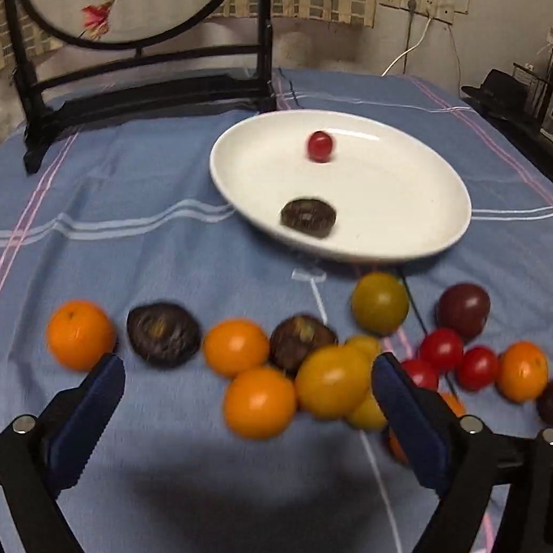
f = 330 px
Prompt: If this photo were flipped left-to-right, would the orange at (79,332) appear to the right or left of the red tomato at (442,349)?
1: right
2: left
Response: 1

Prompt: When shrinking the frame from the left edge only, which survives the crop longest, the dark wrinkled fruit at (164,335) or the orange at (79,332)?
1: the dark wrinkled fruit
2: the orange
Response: 1

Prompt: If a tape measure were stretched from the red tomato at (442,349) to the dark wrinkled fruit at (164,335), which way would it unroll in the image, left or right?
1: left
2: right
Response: 1

